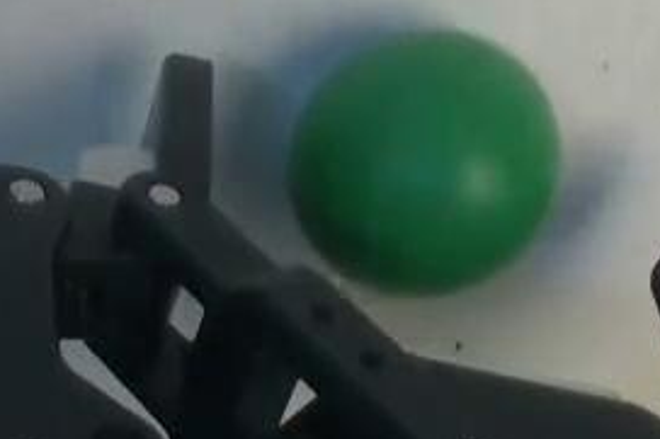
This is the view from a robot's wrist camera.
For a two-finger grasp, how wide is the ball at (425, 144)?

Measured across, the ball at (425, 144) comes to 43 millimetres.

